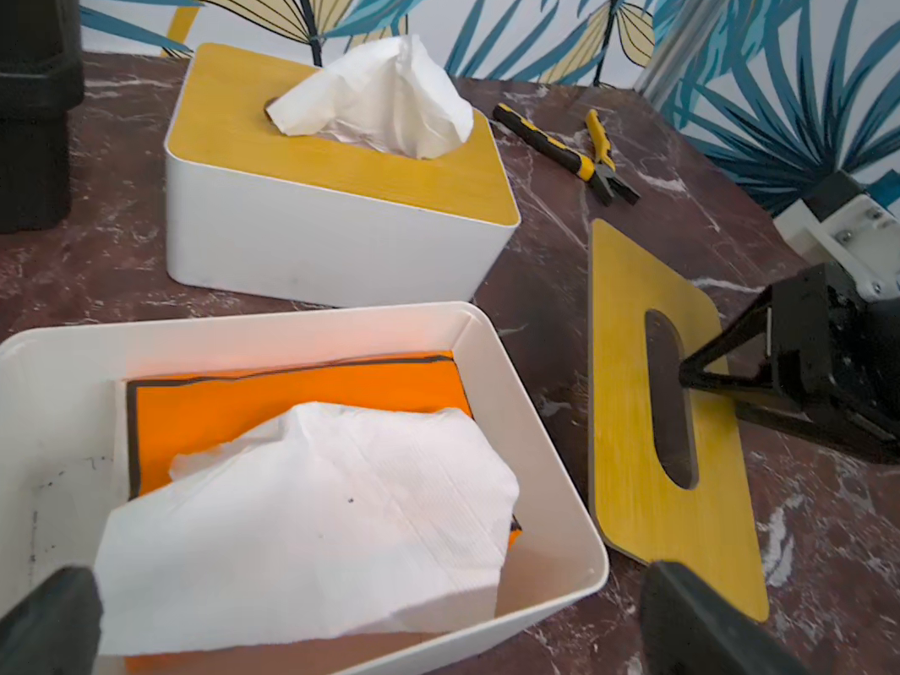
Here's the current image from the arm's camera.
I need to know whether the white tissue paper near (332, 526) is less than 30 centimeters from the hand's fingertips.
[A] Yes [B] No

[A] Yes

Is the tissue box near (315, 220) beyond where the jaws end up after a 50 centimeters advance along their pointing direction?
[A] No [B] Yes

[A] No

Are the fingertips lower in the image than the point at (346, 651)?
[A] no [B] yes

[A] no

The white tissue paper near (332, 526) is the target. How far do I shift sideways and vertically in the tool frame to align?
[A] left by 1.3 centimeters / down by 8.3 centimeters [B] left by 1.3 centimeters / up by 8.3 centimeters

[A] left by 1.3 centimeters / down by 8.3 centimeters

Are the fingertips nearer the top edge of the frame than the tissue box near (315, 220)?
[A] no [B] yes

[A] no

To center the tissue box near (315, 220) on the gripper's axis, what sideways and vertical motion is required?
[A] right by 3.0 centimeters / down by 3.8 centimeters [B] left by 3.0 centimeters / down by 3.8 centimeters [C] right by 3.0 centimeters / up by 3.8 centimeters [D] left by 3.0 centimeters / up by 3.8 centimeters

[B] left by 3.0 centimeters / down by 3.8 centimeters

